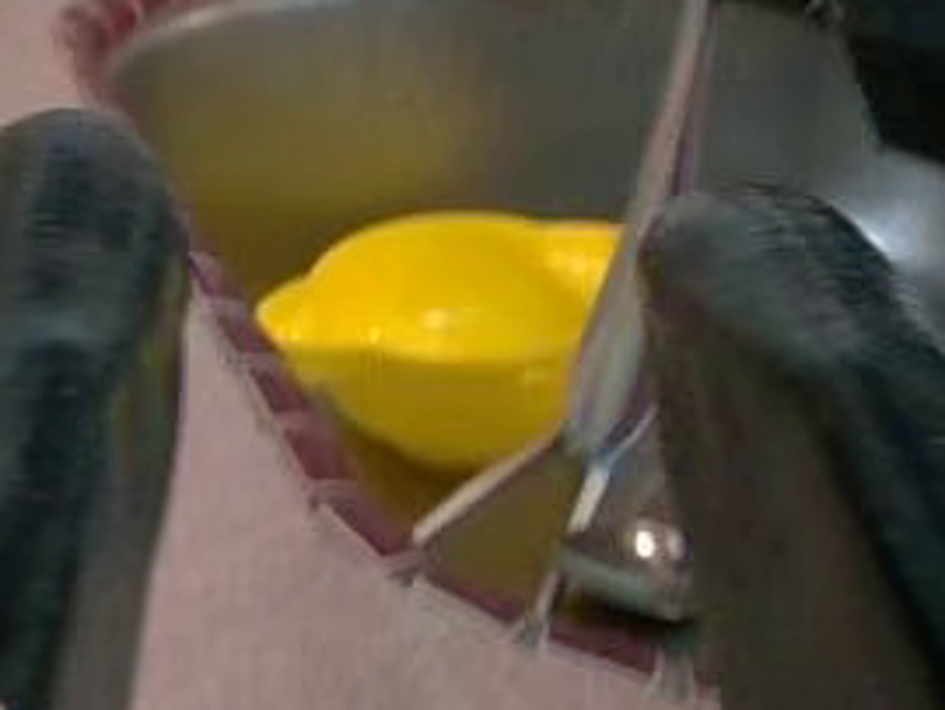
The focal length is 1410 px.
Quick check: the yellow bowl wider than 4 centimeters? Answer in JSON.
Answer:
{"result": true}
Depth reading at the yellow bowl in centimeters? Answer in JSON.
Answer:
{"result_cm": 48.4}
